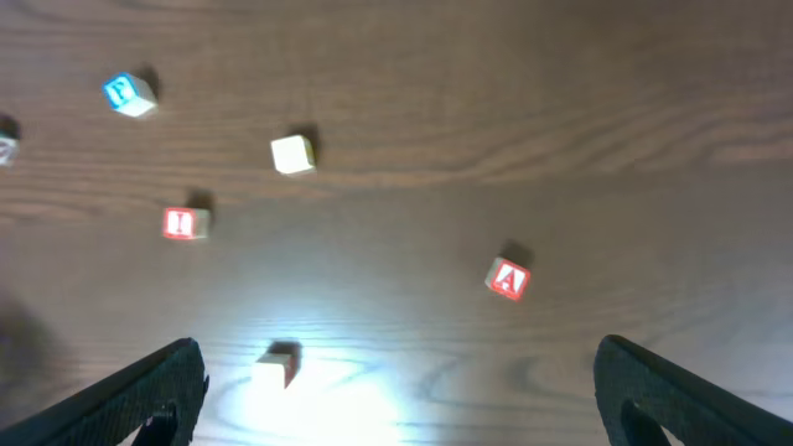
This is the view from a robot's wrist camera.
1. To drag a cursor across this photo from the block near (508,279) to the cube near (128,92), which way would you move the mouse, right or left?
Left.
2. To get the cube near (128,92) more centred, should the arm rotate the camera a bit right?
No.
3. If the gripper ignored the item closer to the image's top edge, which of the cube near (128,92) or the block near (508,279) would it pick?
The block.
4. Turning the photo 90 degrees so its left edge becomes the bottom, would the block near (508,279) be below or above the gripper?
Above.
